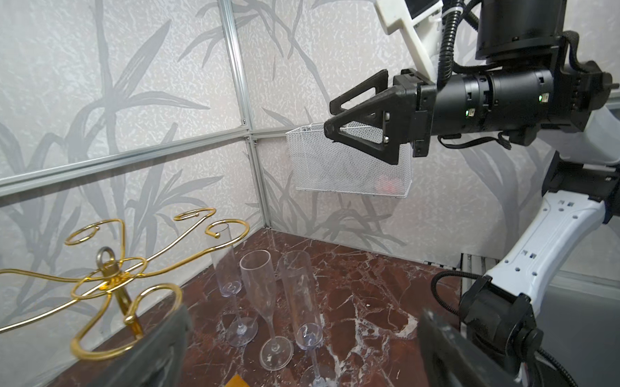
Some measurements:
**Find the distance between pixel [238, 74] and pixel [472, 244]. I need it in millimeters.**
~917mm

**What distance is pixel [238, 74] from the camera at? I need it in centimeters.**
The camera is 85.7cm from pixel [238, 74].

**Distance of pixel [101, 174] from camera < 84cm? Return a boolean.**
True

